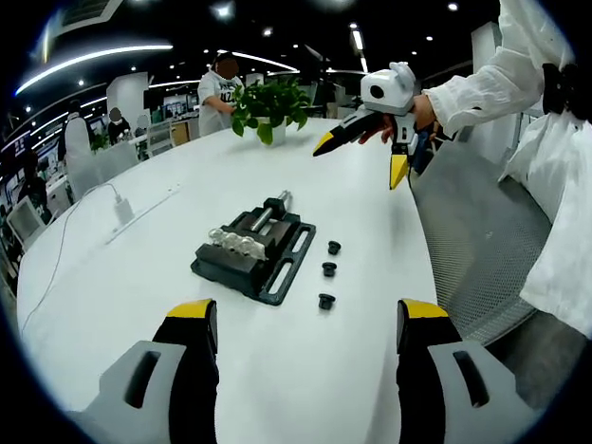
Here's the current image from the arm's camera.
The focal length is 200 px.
[request] Distance from the spot at pixel x=434, y=278 to the dark vise at x=253, y=255? (Unit: centimetres) Roughly is fine. Answer in JSON.
[reply] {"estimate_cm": 27}
[request] Distance from the spot at pixel x=263, y=317 to the spot at pixel x=149, y=305? (Unit: centimetres) Roughly is fine. Answer in JSON.
[reply] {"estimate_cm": 16}
[request] Distance from the spot at pixel x=153, y=262 to the spot at pixel x=380, y=151? (Unit: centimetres) Roughly is fine. Answer in JSON.
[reply] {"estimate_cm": 94}
[request] Distance from the spot at pixel x=310, y=282 to the spot at pixel x=358, y=325? (Unit: centimetres) Roughly is fine. Answer in JSON.
[reply] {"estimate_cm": 8}
[request] Along the viewing direction, how far away is the dark vise at x=253, y=255? (Unit: centimetres) Roughly is fine. Answer in JSON.
[reply] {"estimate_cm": 22}
